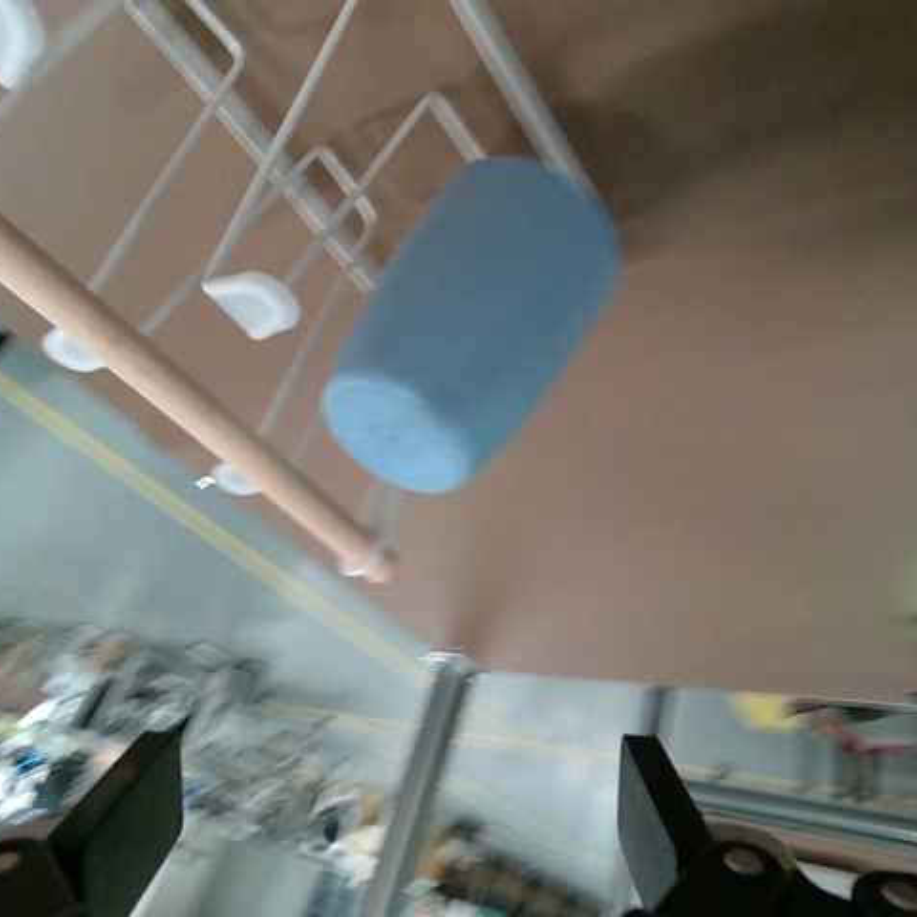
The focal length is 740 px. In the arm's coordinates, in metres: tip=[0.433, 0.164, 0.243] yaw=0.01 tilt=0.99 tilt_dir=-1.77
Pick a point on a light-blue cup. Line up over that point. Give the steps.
Light-blue cup: at (503, 277)
Spot straight below the gripper: (544, 316)
Gap right in the picture ~ -0.014 m
Gap up in the picture ~ 0.007 m
Picture right, in the arm's axes = (cos(yaw), sin(yaw)) = (cos(0.01), sin(0.01)) = (1.000, 0.010)
Picture up, in the arm's axes = (-sin(yaw), cos(yaw)) = (-0.010, 1.000)
Move = gap right * picture right + gap up * picture up = -0.014 * (1.000, 0.010) + 0.007 * (-0.010, 1.000) = (-0.014, 0.007) m
Goal = tip + move = (0.433, 0.164) + (-0.014, 0.007) = (0.419, 0.171) m
Length of the move = sqrt((-0.014)**2 + 0.007**2) = 0.016 m
Lined up to begin with (within 0.02 m)? 0.016 < 0.02, so yes
